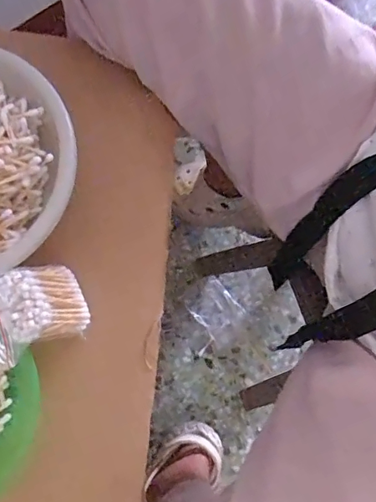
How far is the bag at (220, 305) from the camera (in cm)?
84.5
